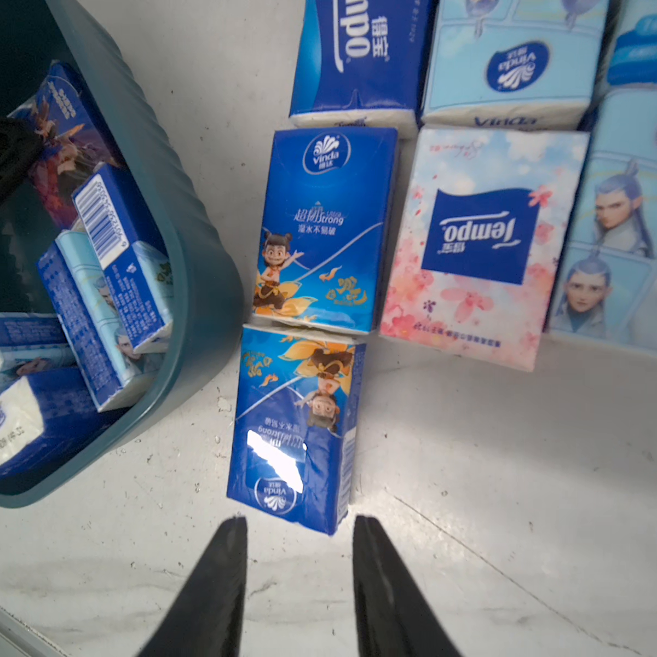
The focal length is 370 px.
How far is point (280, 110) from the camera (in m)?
0.184
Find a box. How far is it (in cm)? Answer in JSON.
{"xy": [300, 368], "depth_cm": 14.8}
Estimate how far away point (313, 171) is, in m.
0.147
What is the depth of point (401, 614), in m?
0.063
